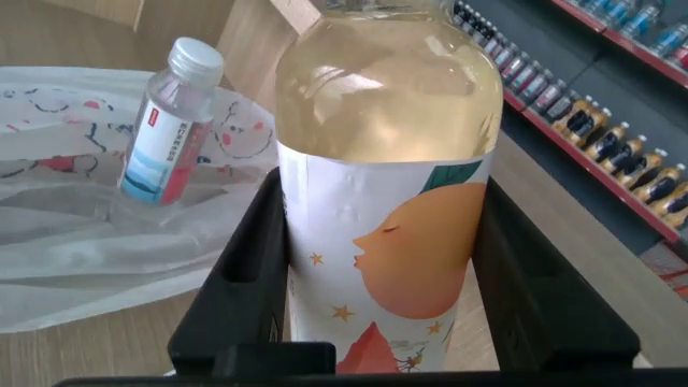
Depth reading at the surface at x=37, y=88? (Unit: inches) Roughly is fine. Leave out the unit. 10
Depth reading at the surface at x=125, y=67? (Unit: inches) Roughly is fine. Leave out the unit. 21
Depth reading at the surface at x=660, y=209? (Unit: inches) Roughly is fine. Leave out the unit. 54
Depth reading at the surface at x=670, y=215? (Unit: inches) Roughly is fine. Leave out the unit. 53
Depth reading at the surface at x=46, y=291? (Unit: inches) Roughly is fine. Leave out the unit. 10
